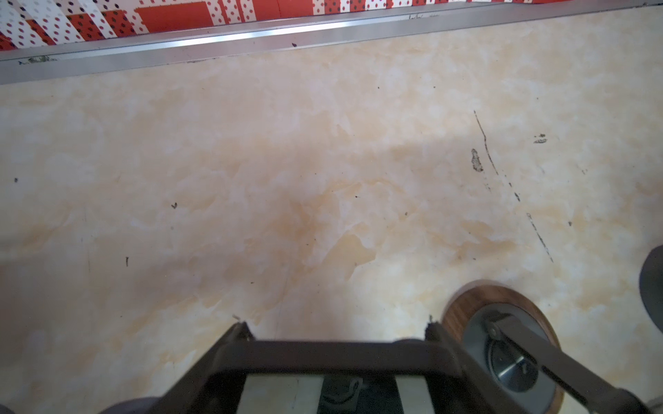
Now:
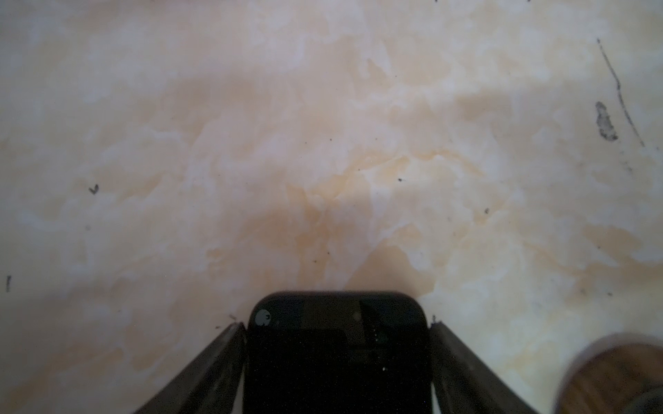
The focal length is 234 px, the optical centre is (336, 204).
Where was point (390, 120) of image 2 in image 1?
[350, 161]
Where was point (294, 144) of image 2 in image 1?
[293, 177]
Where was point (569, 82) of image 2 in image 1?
[456, 137]
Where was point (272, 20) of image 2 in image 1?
[278, 101]
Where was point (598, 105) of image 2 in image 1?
[472, 150]
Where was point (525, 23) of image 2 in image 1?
[431, 101]
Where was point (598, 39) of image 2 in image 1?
[474, 111]
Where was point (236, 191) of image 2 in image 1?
[259, 205]
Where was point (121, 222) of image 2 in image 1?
[192, 224]
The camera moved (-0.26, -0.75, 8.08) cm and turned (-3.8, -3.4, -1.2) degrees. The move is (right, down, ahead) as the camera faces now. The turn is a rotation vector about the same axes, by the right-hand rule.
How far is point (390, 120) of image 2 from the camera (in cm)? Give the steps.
Match in image 1: (350, 161)
Lens distortion: small
Corrected for the turn = (350, 161) rotated by (3.8, 3.4, 1.2) degrees = (365, 145)
Parallax in x = 365 - 390 = -25 px
Pixels from centre = 365 - 336 = 29 px
Depth = (focal length * move right - pixels from centre * move ahead) / parallax = (234 * (-0.26) - 29 * 8.08) / (-25) = (-60.84 - 234.32) / (-25) = -295.16 / (-25) = 11.8 cm
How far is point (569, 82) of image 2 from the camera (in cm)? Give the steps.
Match in image 1: (456, 137)
Lens distortion: small, but non-square pixels can throw off triangulation
Depth ~ 13.3 cm
